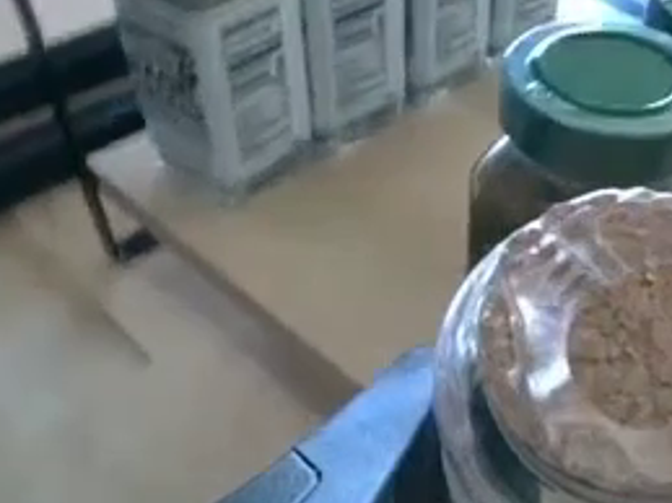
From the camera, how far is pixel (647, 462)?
Around 0.063 m.

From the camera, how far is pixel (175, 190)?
Around 0.308 m.

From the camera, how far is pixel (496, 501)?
Around 0.070 m.

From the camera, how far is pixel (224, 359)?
Around 0.310 m.

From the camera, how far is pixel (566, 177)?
Around 0.157 m.

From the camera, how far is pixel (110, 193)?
Around 0.321 m.

